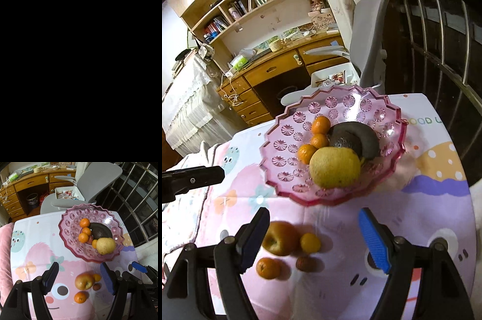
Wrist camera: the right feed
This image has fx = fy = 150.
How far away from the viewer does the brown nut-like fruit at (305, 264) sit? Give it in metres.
Roughly 0.188 metres from the viewpoint.
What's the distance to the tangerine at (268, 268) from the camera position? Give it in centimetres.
18.9 centimetres.
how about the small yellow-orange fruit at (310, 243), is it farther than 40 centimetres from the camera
No
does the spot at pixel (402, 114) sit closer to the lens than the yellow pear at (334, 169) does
No
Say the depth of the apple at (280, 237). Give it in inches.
The depth is 7.7 inches.
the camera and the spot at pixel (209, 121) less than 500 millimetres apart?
No
